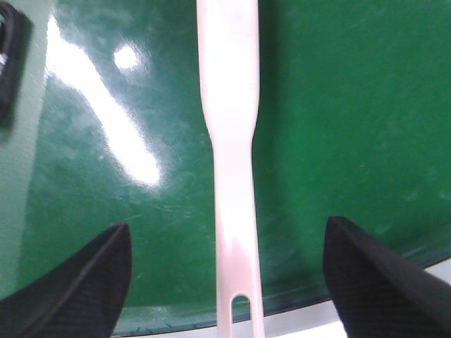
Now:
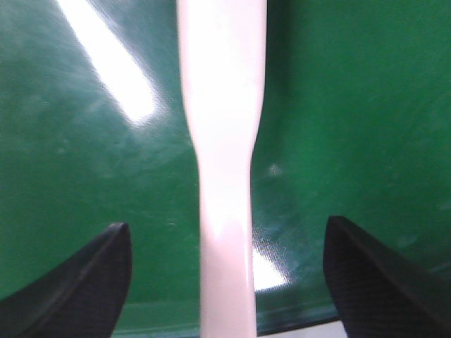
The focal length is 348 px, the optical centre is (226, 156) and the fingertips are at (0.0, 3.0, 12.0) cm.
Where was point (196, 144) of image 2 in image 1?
[212, 135]
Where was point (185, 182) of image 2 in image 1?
[199, 180]
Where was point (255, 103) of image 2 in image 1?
[252, 102]
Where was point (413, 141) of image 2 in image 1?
[378, 145]
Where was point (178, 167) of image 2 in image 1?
[194, 168]
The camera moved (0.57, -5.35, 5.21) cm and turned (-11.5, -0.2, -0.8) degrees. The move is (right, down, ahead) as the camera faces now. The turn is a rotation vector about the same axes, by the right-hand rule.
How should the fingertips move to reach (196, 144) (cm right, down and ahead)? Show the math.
In image 1: (212, 135)
Lens distortion: small
Without the rotation = (212, 135) rotated by (11.5, 0.2, 0.8) degrees = (214, 63)
Disparity in y = 63 − 144 = -81 px
Pixels from centre = 63 − 156 = -93 px
Depth = (focal length × move down − pixels from centre × move ahead) ÷ disparity = (348 × (-5.35) − (-93) × 5.21) ÷ (-81) = (-1861.8 − (-484.53)) ÷ (-81) = -1377.27 ÷ (-81) = 17.0 cm
Right of the camera = (x − centre x) × depth ÷ focal length = (196 − 226) × 17.0 ÷ 348 = -1.5 cm
Down from the camera = (y − centre y) × depth ÷ focal length = (144 − 156) × 17.0 ÷ 348 = -0.6 cm
From the fingertips = (right, down, depth) − fingertips = (-1.5, -0.6, 17.0) − (0.0, 3.0, 12.0) = (-1.5, -3.6, 5.0) cm
Would closing now pinch that exact spot? no
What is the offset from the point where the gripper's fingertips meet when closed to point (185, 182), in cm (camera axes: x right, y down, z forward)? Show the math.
In image 1: (199, 180)
Lens distortion: small
Without the rotation = (199, 180) rotated by (11.5, 0.2, 0.8) degrees = (200, 109)
Disparity in y = 109 − 182 = -73 px
Pixels from centre = 109 − 156 = -47 px
Depth = (focal length × move down − pixels from centre × move ahead) ÷ disparity = (348 × (-5.35) − (-47) × 5.21) ÷ (-73) = (-1861.8 − (-244.87)) ÷ (-73) = -1616.93 ÷ (-73) = 22.1 cm
Right of the camera = (x − centre x) × depth ÷ focal length = (185 − 226) × 22.1 ÷ 348 = -2.6 cm
Down from the camera = (y − centre y) × depth ÷ focal length = (182 − 156) × 22.1 ÷ 348 = 1.7 cm
From the fingertips = (right, down, depth) − fingertips = (-2.6, 1.7, 22.1) − (0.0, 3.0, 12.0) = (-2.6, -1.3, 10.1) cm
Would closing now pinch that exact spot? no
